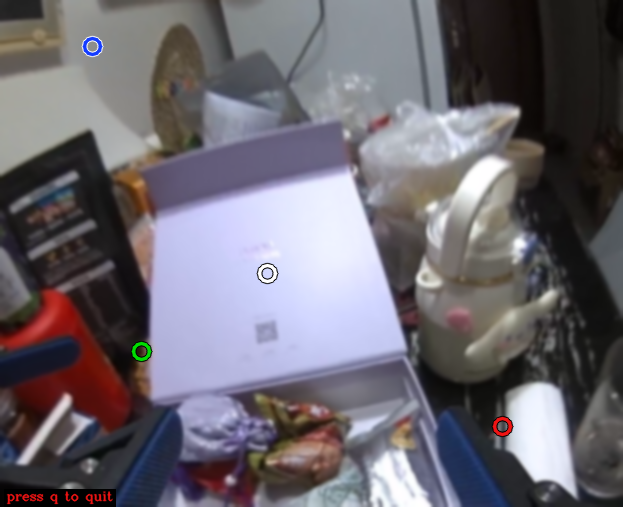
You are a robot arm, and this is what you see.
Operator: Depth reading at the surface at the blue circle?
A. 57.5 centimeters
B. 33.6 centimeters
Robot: A
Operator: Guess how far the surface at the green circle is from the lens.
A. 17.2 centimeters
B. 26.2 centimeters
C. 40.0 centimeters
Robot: C
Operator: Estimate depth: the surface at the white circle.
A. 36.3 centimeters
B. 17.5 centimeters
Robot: A
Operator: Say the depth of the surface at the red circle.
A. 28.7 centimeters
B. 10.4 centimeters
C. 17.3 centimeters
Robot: A
